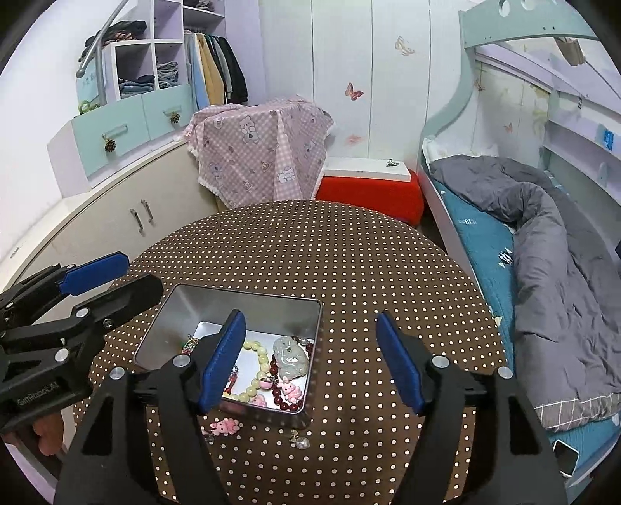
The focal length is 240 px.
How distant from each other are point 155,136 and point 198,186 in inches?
14.03

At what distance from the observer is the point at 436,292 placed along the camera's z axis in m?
0.267

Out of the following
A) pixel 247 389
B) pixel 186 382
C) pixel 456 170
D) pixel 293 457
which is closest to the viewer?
pixel 186 382

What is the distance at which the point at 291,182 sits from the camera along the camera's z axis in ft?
3.277

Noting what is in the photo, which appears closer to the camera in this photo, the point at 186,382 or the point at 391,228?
the point at 186,382

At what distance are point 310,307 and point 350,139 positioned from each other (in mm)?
1608

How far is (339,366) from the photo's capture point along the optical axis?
20.7cm

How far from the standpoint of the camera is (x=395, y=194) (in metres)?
1.364

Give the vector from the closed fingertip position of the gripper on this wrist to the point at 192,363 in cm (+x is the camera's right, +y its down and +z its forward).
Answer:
(-4.3, 0.3, -5.7)

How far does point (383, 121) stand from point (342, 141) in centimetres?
33.0

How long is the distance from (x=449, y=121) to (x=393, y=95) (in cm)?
42.0

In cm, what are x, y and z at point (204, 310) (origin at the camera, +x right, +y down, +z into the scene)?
(-10.9, 5.9, 22.9)

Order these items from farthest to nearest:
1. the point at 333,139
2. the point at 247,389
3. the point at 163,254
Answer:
the point at 333,139 → the point at 163,254 → the point at 247,389

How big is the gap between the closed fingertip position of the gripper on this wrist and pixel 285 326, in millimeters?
101

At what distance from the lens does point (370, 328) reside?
0.238 metres

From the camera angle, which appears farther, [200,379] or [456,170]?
[456,170]

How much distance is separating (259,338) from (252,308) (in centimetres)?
4.4

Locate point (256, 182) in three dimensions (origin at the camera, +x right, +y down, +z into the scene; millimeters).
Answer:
(-247, -334, 1076)

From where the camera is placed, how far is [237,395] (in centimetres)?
18.4

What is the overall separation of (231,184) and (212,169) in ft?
0.436

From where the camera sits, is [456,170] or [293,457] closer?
[293,457]

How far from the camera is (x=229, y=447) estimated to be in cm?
14.6

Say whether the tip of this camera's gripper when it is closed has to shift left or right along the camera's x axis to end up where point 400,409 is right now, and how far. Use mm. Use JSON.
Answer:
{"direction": "right", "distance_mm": 78}

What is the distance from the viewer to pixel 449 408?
0.159 ft

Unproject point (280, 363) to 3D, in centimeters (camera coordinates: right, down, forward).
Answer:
(-2.7, 10.1, 20.5)

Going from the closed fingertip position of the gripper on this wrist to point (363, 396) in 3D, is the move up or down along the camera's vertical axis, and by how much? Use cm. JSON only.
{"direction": "down", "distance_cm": 8.9}

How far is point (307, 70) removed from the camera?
126.3 cm
